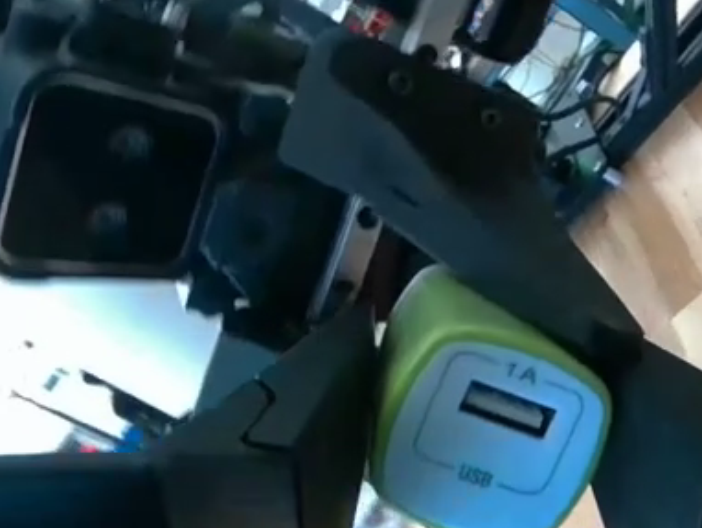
Q: Estimate how far from the lens the green-and-white USB charger seen at (489, 427) is. [inches] Roughly is fine. Spell it out.
A: Three inches
Q: Would a 0.75 inches slot accommodate the green-and-white USB charger seen at (489, 427) widthwise? Return a boolean.
A: False
